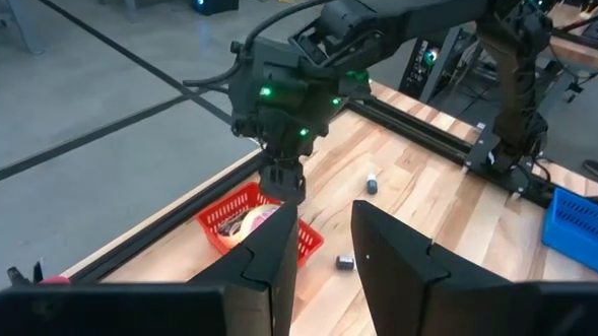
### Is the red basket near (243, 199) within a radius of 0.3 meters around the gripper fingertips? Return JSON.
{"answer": false}

